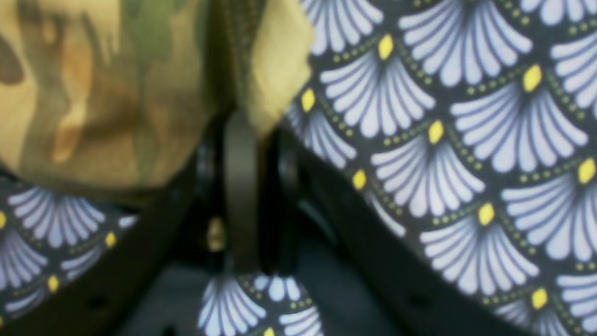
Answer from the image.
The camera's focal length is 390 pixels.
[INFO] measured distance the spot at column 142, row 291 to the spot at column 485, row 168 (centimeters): 9.8
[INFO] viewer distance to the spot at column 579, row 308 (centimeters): 12.3
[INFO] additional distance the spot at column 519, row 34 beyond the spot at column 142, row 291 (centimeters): 5.1
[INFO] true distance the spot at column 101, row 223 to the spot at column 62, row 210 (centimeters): 1.5
